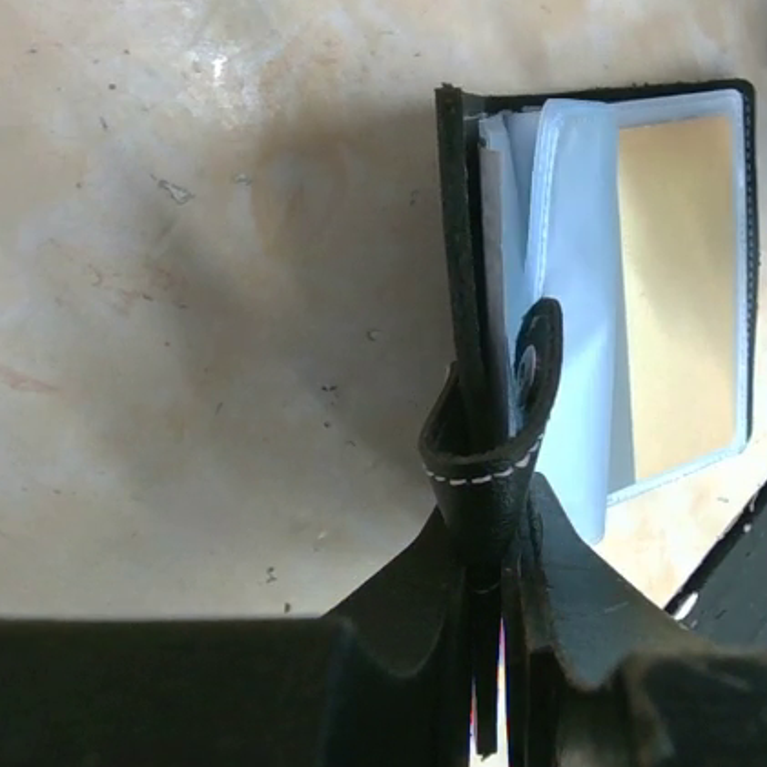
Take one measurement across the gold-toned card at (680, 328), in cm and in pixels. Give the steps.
Physical size ≈ 8.7 cm
Edge pixels: (672, 121), (686, 463)
Size in the image = √((686 - 672)² + (463 - 121)²) = 342 px
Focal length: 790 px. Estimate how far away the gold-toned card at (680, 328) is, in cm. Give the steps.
Distance = focal length · physical size / size in the image = 790 · 8.7 / 342 = 20.1 cm
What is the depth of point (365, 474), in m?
0.166
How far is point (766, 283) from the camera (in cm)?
24.1
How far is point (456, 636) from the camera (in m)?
0.095
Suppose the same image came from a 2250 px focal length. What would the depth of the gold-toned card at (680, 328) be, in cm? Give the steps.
Distance = focal length · physical size / size in the image = 2250 · 8.7 / 342 = 57.2 cm
